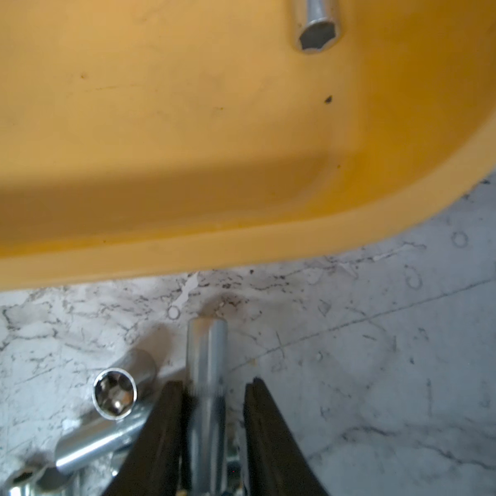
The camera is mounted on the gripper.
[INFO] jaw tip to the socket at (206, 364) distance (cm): 1.6
